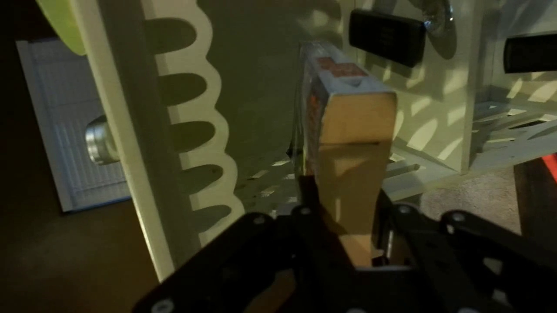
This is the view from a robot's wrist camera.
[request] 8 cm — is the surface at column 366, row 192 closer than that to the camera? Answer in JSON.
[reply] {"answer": false}
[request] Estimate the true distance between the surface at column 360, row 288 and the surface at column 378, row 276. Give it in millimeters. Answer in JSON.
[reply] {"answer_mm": 18}
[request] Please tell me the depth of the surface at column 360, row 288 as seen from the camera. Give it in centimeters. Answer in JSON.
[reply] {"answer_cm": 7.8}
